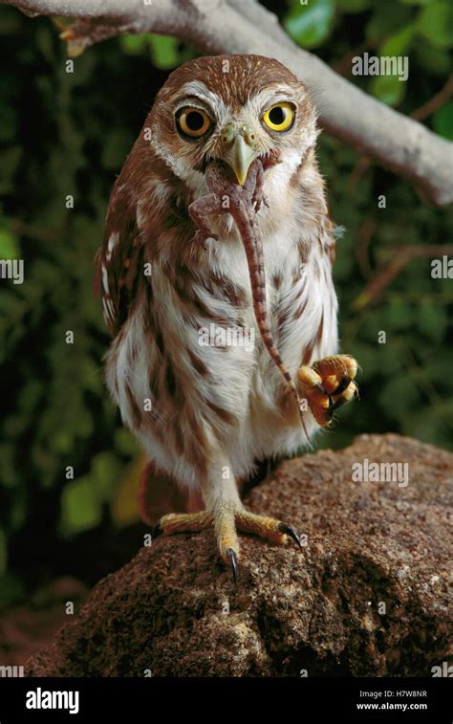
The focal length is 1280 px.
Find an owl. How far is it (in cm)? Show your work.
Location: (219, 288)
Edges: (226, 58), (234, 575)
Span in pixels = √((234 − 226)² + (575 − 58)²) = 517 px
Actual span ≈ 15.5 cm
Depth = focal length × actual span ÷ span in pixels = 1280 × 15.5 ÷ 517 = 38.4 cm
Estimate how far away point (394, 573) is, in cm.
37.0
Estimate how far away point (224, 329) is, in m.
0.38
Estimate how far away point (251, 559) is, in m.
0.38
